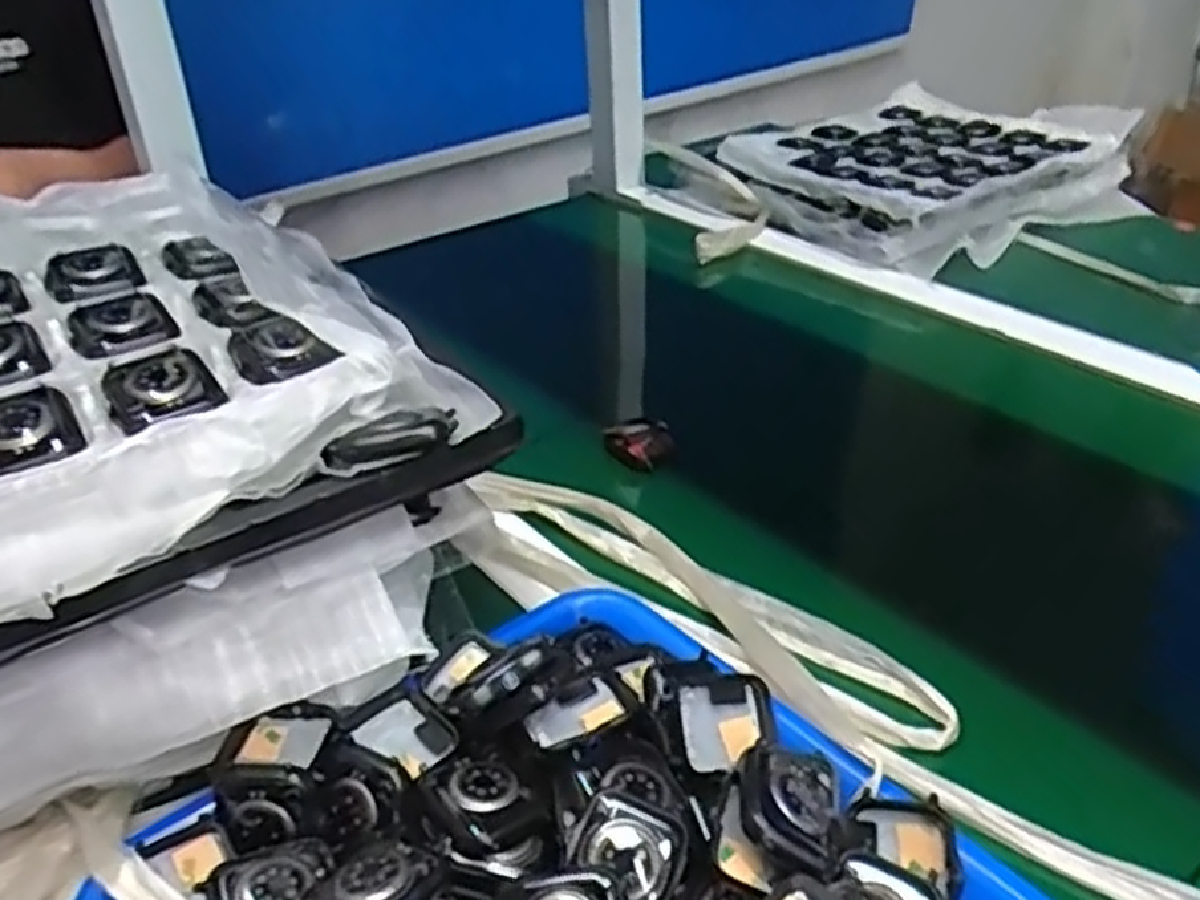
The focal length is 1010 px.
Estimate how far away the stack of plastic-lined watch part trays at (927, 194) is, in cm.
98.0
